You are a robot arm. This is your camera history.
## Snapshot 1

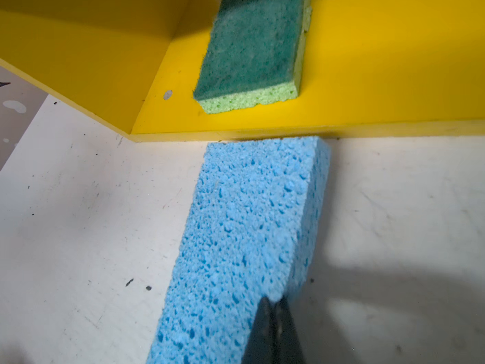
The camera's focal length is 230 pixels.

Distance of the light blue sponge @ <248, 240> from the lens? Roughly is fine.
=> 101 millimetres
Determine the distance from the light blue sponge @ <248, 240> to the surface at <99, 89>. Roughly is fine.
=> 175 millimetres
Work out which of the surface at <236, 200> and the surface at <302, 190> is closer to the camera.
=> the surface at <302, 190>
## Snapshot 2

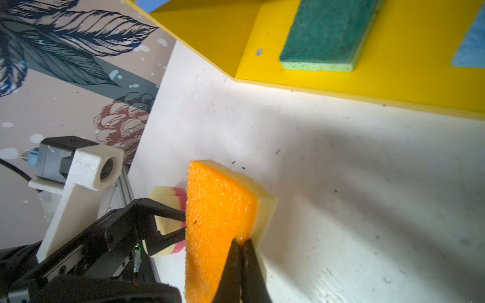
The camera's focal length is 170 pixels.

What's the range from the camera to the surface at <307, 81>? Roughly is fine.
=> 171 millimetres
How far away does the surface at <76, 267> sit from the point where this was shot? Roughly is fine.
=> 142 millimetres
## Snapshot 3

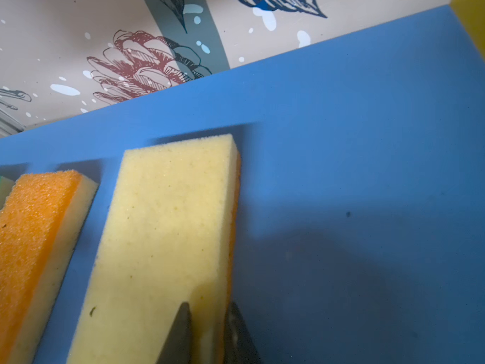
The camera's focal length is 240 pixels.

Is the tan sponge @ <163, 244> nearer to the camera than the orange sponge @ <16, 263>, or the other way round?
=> the tan sponge
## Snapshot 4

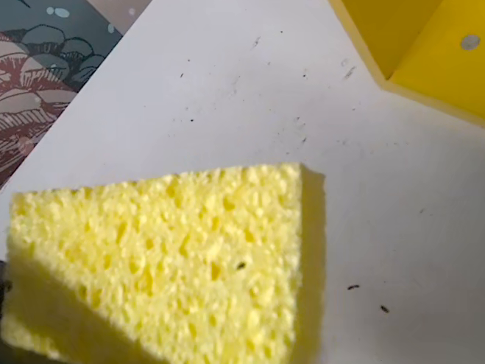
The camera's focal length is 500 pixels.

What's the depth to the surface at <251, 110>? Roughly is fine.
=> 367 millimetres
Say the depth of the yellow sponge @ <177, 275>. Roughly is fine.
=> 103 millimetres
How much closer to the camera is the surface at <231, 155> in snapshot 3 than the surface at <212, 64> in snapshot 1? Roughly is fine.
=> 37 millimetres
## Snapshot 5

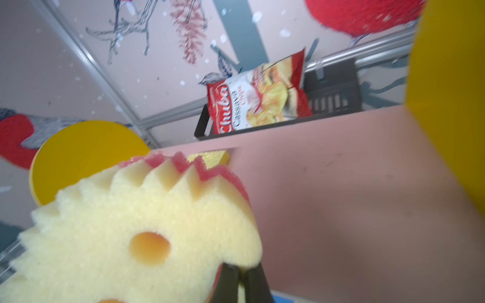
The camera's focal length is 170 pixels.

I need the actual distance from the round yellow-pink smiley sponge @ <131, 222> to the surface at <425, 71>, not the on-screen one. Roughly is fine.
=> 243 millimetres
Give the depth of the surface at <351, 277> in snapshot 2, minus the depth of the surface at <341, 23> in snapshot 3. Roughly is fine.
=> -200 millimetres
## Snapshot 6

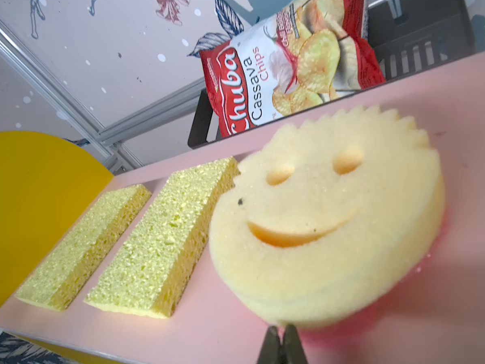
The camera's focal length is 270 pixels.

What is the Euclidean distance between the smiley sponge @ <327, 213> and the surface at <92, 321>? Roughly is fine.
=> 196 millimetres
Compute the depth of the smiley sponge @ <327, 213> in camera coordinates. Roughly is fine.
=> 93 millimetres
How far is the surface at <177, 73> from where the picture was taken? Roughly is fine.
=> 591 millimetres
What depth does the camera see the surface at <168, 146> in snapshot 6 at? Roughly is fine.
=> 763 millimetres
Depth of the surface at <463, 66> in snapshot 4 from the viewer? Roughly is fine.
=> 271 millimetres
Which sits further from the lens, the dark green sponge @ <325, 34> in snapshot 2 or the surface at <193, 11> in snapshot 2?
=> the surface at <193, 11> in snapshot 2
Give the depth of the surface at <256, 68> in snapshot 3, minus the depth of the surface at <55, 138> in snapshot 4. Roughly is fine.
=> -343 millimetres
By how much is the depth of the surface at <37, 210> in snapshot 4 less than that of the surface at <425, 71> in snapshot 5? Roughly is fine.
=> 22 millimetres
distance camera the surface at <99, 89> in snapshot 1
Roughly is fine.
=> 197 millimetres
